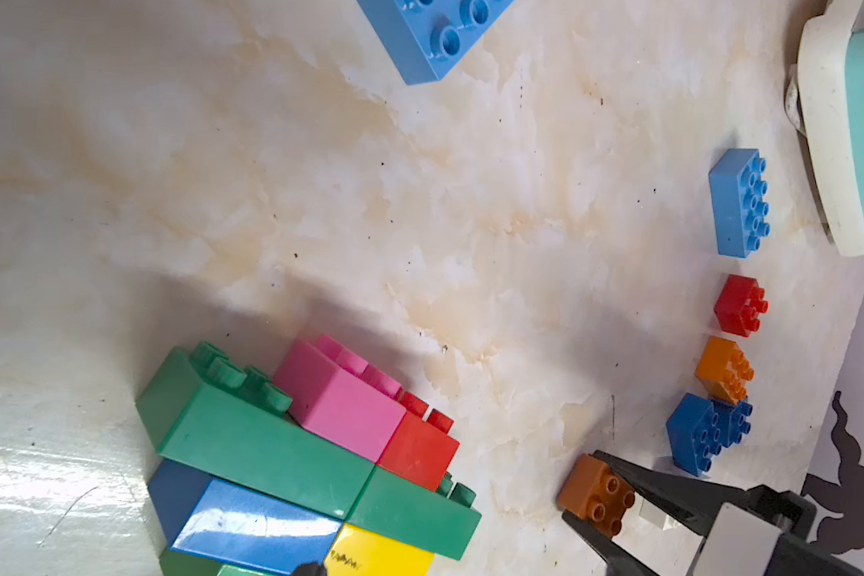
Were this image turned on its side counterclockwise, would the orange brick seen at (599, 496) be shown below or above the pink brick seen at (343, 393)? Return JSON.
=> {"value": "above"}
Would pushing the orange brick seen at (599, 496) to the right, as seen from the camera, move it toward the long green brick seen at (210, 409)? Return JSON.
=> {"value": "no"}
Suppose someone insists the orange brick seen at (599, 496) is not farther from the camera than the pink brick seen at (343, 393). Are they wrong or right? Return JSON.
=> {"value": "wrong"}
To slide the long green brick seen at (210, 409) toward the centre of the photo, which side of it should I push, right or left? Return JSON.
=> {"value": "left"}
